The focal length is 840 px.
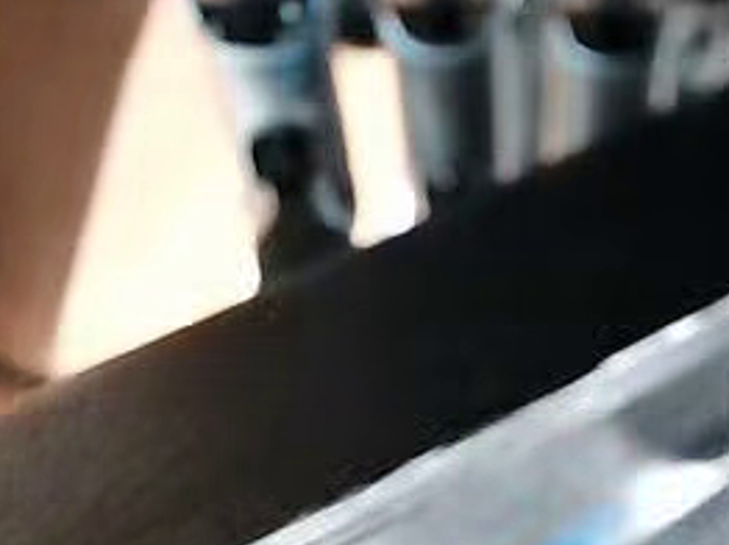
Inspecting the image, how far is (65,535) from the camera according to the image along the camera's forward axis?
2.45 inches

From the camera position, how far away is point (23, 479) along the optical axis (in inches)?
2.64

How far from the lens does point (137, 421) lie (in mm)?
69

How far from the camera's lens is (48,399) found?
75mm
